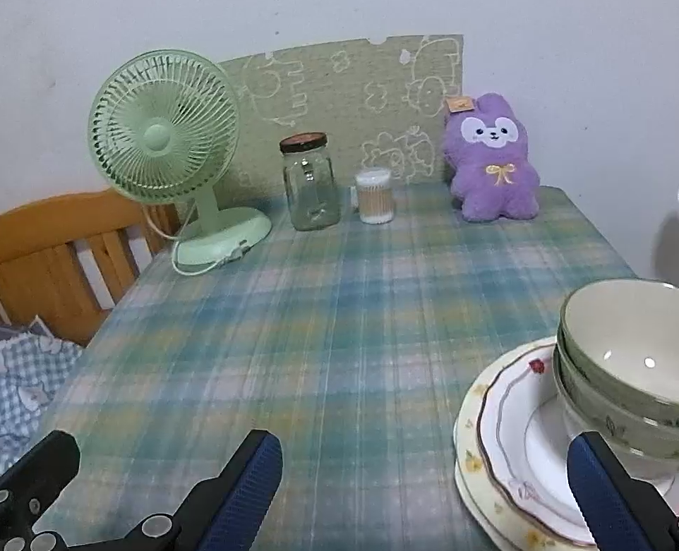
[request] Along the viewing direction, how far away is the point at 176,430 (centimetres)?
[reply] 35.8 cm
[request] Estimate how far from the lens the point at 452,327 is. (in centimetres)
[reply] 41.9 cm
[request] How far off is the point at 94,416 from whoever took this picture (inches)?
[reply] 15.2 in
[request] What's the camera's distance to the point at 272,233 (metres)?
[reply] 0.687 m
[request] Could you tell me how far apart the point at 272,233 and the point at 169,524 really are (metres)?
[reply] 0.628 m
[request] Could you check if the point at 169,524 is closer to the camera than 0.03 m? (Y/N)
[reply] N
